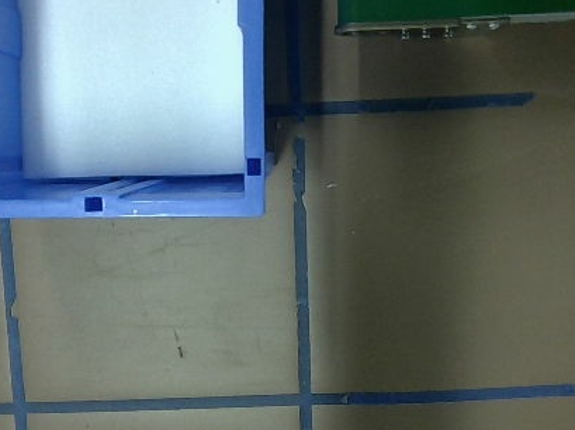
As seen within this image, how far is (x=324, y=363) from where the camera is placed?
0.537 m

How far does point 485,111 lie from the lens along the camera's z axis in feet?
1.674

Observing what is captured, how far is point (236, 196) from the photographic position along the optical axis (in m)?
0.406

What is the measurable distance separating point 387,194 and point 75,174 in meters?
0.242

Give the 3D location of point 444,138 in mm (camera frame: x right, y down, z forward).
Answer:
(124, -60, 514)

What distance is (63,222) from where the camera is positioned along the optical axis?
1.745 ft

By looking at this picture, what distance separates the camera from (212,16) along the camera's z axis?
0.477 metres

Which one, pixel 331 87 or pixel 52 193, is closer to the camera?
pixel 52 193

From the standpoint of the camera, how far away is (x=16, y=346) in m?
0.546

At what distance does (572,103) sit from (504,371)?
22.1cm

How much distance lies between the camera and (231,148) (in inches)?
19.13

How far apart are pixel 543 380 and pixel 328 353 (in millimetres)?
177

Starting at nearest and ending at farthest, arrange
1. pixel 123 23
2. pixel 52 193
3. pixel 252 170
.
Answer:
pixel 252 170, pixel 52 193, pixel 123 23

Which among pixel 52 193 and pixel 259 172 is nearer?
pixel 259 172

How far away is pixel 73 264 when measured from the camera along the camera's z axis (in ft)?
1.757

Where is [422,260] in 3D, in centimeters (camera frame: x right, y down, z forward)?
(10.9, 3.7, 52.5)

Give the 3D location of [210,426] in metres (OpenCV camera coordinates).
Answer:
(-0.065, 0.179, 0.547)

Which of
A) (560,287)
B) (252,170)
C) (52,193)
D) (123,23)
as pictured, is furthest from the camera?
(560,287)

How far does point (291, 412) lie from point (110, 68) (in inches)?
12.27

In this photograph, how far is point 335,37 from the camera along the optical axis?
1.666 feet

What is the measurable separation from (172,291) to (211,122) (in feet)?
0.480

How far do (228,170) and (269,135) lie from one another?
5.2cm

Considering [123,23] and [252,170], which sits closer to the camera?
[252,170]
